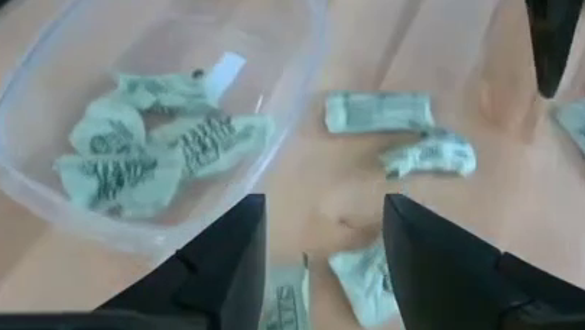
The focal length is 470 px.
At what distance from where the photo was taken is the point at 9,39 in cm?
22.2

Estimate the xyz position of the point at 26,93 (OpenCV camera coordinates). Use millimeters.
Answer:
(-121, -33, 211)

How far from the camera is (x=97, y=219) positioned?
160 millimetres

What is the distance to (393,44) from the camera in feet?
0.877

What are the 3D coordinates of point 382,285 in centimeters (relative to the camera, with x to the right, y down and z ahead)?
(3.7, 4.9, 19.5)

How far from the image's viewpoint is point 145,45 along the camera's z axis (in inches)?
9.24

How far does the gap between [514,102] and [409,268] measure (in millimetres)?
211

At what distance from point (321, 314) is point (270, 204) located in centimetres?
5.0

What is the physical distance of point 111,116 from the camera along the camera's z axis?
19.9 centimetres

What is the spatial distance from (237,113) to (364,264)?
90 millimetres

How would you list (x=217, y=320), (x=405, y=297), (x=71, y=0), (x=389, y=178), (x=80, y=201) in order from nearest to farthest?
(x=217, y=320) → (x=405, y=297) → (x=80, y=201) → (x=389, y=178) → (x=71, y=0)

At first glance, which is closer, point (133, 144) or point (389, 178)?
point (133, 144)

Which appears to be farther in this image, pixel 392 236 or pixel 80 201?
pixel 80 201

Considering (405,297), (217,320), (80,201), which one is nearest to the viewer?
(217,320)

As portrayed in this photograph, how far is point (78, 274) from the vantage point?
18.0 centimetres

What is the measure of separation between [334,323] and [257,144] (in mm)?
80

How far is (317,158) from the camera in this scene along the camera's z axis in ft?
0.733

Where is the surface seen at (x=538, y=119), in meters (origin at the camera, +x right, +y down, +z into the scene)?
(0.137, -0.025, 0.261)

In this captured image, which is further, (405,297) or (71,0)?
(71,0)

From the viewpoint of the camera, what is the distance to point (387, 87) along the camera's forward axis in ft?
0.825

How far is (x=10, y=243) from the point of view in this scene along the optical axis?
0.593 feet

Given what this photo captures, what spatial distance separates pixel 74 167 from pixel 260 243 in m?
0.118

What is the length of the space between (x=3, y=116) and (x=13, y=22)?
5.5cm
